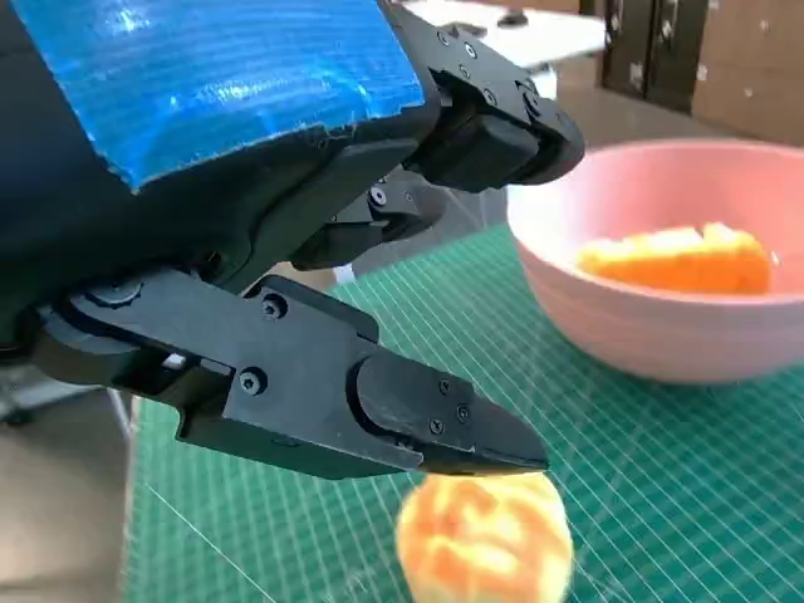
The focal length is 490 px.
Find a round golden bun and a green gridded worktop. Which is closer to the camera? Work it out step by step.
Round golden bun: at (488, 542), depth: about 19.2 cm
Green gridded worktop: at (705, 490), depth: about 23.6 cm
Depths: 19.2 < 23.6
Closer: round golden bun
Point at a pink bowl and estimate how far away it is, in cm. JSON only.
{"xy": [630, 325], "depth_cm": 23.6}
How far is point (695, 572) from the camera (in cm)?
20.8
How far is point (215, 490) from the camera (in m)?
0.286
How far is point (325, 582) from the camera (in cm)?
23.2
